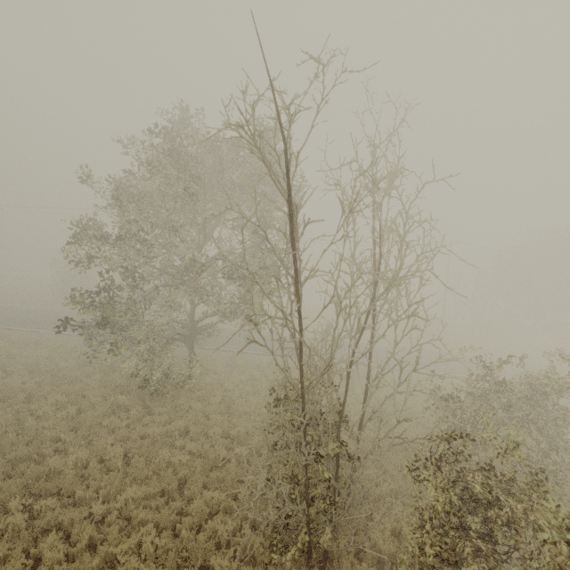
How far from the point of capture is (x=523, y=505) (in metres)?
4.42

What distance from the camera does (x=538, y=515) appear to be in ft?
12.3

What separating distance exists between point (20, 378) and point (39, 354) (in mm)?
3716

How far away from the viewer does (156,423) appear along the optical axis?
11680 millimetres

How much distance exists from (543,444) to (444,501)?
25.9 ft

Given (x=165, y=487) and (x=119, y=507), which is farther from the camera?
(x=165, y=487)

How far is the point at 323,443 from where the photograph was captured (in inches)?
242

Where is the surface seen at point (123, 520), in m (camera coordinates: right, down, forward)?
(-4.31, 6.28, 7.60)

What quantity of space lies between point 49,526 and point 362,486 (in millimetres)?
8945

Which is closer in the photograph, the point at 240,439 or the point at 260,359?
the point at 240,439

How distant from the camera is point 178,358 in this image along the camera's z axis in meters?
18.5

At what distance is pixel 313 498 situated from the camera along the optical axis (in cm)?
648

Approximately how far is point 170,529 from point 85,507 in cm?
250

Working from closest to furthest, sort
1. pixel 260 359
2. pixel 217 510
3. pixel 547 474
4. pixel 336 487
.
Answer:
pixel 336 487
pixel 217 510
pixel 547 474
pixel 260 359

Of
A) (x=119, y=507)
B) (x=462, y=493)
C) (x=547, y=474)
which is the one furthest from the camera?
(x=547, y=474)

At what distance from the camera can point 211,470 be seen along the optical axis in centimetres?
973

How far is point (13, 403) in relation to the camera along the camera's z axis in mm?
11734

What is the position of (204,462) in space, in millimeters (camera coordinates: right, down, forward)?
(-2707, 5966, 9570)

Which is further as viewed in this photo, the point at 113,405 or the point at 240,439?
the point at 113,405
